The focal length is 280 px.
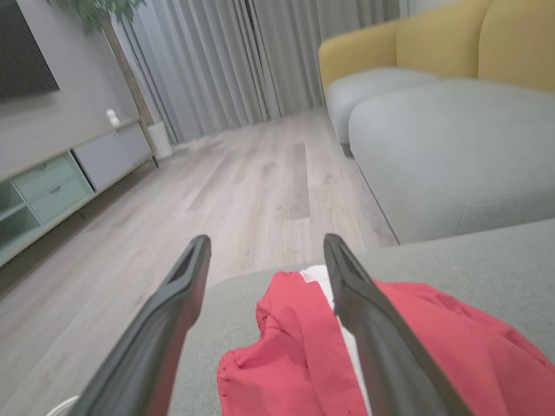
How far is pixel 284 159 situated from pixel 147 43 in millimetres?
2434

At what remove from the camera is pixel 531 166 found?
52.0cm

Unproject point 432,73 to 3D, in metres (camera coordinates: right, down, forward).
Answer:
(0.931, -0.814, 1.750)

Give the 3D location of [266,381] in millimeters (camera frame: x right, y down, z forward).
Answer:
(-7, 116, 181)

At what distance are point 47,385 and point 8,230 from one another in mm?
1184

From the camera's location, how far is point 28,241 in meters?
1.39

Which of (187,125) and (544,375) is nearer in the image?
(544,375)

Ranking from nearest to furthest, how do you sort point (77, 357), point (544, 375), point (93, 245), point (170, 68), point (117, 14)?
point (544, 375) → point (77, 357) → point (93, 245) → point (117, 14) → point (170, 68)

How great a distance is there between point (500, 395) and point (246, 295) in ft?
0.92

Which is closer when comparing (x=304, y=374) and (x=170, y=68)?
(x=304, y=374)

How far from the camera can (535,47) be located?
3.224 feet

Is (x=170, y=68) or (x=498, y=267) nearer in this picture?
(x=498, y=267)

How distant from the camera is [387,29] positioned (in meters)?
2.30

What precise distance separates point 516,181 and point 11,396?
137.3 centimetres

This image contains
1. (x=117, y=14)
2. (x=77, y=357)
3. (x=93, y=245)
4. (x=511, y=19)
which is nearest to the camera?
(x=77, y=357)

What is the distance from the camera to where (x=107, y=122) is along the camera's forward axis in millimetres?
2601

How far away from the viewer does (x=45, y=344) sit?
2.967 feet

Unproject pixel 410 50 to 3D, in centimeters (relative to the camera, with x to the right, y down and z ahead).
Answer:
(92.5, -110.0, 202.8)

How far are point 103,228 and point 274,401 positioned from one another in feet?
6.14

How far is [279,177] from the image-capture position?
1733 millimetres

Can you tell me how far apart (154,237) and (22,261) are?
916 mm

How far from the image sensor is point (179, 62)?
3241 millimetres

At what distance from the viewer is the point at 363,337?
73 millimetres
